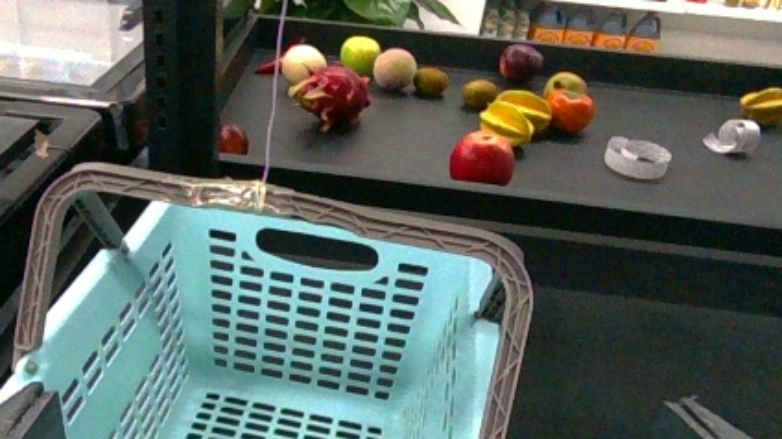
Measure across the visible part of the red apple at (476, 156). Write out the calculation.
Actual span ≈ 8.9 cm
Opposite edges: (453, 153), (513, 161)
Apparent span = √((513 - 453)² + (161 - 153)²) = 61 px
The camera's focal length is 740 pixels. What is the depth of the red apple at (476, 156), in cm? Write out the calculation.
Depth = focal length × actual span / apparent span = 740 × 8.9 / 61 = 108.0 cm
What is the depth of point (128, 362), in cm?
56.5
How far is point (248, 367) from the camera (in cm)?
72.0
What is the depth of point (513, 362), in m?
0.389
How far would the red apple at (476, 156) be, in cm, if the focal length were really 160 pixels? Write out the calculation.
Depth = focal length × actual span / apparent span = 160 × 8.9 / 61 = 23.3 cm
